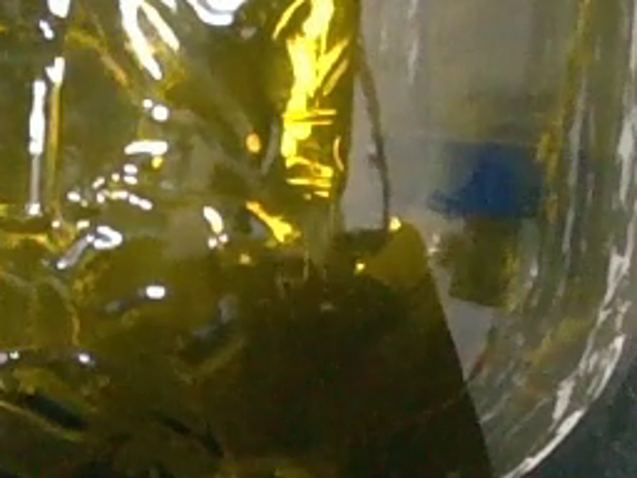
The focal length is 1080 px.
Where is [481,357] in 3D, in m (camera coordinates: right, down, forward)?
(0.011, 0.008, 0.076)

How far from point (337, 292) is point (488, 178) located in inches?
0.51

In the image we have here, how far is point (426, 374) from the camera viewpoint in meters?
0.075

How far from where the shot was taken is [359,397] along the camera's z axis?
7.5 centimetres

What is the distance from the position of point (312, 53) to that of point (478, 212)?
16 mm

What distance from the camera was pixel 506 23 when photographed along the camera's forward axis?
71 millimetres

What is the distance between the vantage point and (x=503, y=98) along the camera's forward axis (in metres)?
0.073

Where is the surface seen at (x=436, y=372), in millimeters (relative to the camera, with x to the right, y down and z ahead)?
(8, 9, 75)

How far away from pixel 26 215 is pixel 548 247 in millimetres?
37

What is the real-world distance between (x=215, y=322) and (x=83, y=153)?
0.015 m

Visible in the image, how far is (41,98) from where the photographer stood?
0.075 meters

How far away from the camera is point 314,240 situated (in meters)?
0.072

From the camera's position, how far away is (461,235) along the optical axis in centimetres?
7.4

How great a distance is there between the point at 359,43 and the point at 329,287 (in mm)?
16

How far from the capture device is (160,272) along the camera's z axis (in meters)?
0.074

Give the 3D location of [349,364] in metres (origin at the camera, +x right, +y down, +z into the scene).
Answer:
(0.002, 0.009, 0.074)

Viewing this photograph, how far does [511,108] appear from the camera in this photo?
73 millimetres
